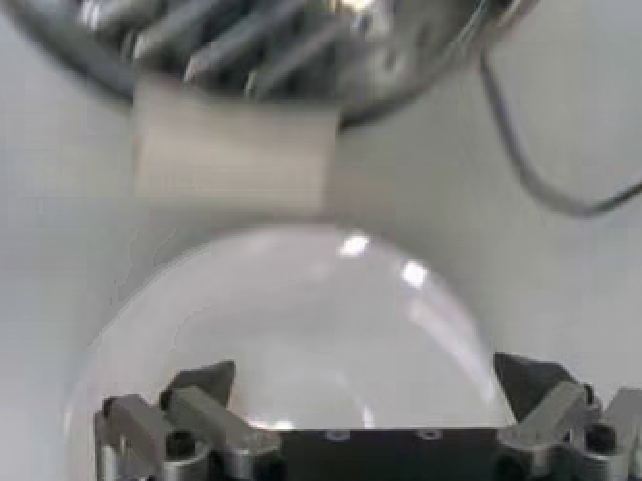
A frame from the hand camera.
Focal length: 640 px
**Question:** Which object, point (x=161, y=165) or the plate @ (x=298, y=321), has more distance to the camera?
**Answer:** The plate @ (x=298, y=321)

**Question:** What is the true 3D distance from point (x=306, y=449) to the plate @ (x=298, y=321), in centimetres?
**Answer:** ~31.1 cm

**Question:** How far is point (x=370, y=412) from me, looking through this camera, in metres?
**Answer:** ~0.479 m

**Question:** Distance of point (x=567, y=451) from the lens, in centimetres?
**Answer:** ~15.2 cm

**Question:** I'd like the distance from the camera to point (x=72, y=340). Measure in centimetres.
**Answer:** ~44.6 cm

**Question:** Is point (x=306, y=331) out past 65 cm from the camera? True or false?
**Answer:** False

